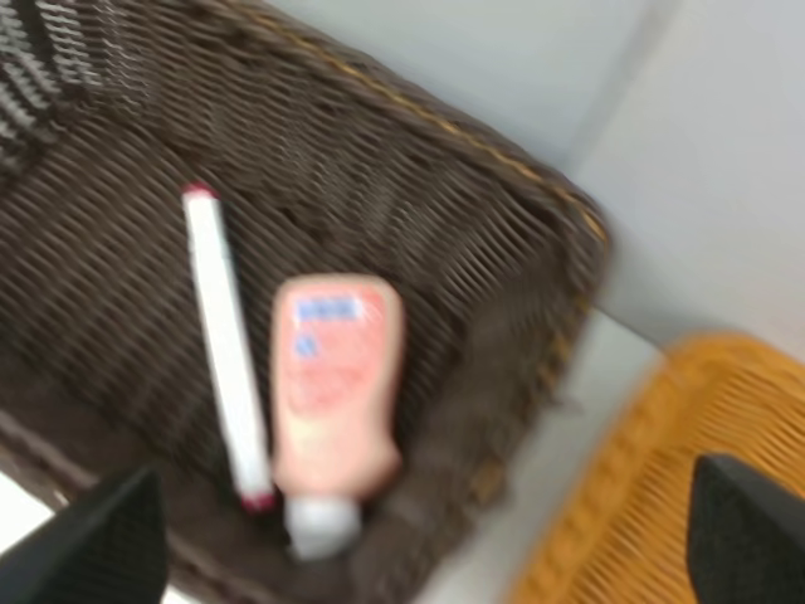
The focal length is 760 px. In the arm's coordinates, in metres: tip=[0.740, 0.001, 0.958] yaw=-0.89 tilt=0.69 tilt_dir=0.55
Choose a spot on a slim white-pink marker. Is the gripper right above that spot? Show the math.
Slim white-pink marker: at (228, 354)
Spot straight below the gripper: (361, 520)
Offset right in the image ≈ -0.058 m
Offset up in the image ≈ 0.070 m
Image right, in the arm's axes = (cos(yaw), sin(yaw)) = (cos(-0.89), sin(-0.89)) = (0.629, -0.777)
Image up, in the arm's axes = (-sin(yaw), cos(yaw)) = (0.777, 0.629)
Move = offset right * image right + offset up * image up = -0.058 * (0.629, -0.777) + 0.070 * (0.777, 0.629) = (0.018, 0.089) m
Goal = tip + move = (0.740, 0.001) + (0.018, 0.089) = (0.758, 0.090) m
Length of the move = sqrt(0.018^2 + 0.089^2) = 0.091 m
Lined up (within 0.02 m)? 0.091 >= 0.02, so no
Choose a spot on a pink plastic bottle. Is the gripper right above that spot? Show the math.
Pink plastic bottle: at (333, 379)
Spot straight below the gripper: (361, 520)
Offset right in the image ≈ -0.013 m
Offset up in the image ≈ 0.054 m
Image right, in the arm's axes = (cos(yaw), sin(yaw)) = (cos(-0.89), sin(-0.89)) = (0.629, -0.777)
Image up, in the arm's axes = (-sin(yaw), cos(yaw)) = (0.777, 0.629)
Move = offset right * image right + offset up * image up = -0.013 * (0.629, -0.777) + 0.054 * (0.777, 0.629) = (0.034, 0.044) m
Goal = tip + move = (0.740, 0.001) + (0.034, 0.044) = (0.774, 0.045) m
Length of the move = sqrt(0.034^2 + 0.044^2) = 0.056 m
Lined up (within 0.02 m)? 0.056 >= 0.02, so no
